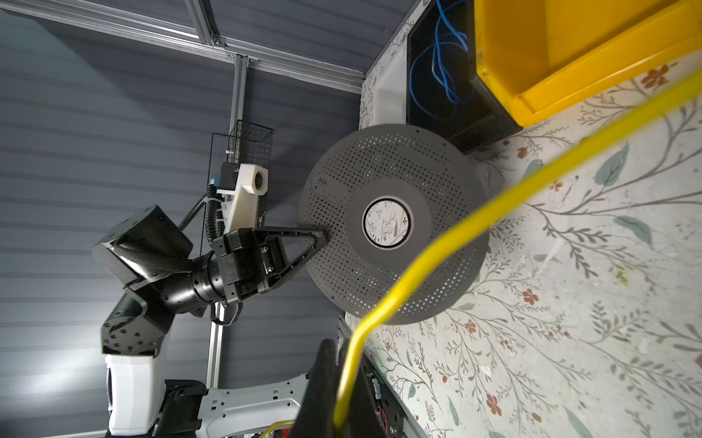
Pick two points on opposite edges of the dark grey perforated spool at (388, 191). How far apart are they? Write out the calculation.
Physical size ≈ 19.1 cm
Edges: (308, 269), (444, 139)
Size in the image = √((444 − 308)² + (269 − 139)²) = 188 px
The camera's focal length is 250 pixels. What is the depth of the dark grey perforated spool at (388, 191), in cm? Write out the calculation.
Depth = focal length × physical size ÷ size in the image = 250 × 19.1 ÷ 188 = 25.4 cm
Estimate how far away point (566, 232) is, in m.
0.21
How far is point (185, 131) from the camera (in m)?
0.70
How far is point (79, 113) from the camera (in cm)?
63.3
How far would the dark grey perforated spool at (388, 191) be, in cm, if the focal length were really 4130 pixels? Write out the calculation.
Depth = focal length × physical size ÷ size in the image = 4130 × 19.1 ÷ 188 = 419.6 cm
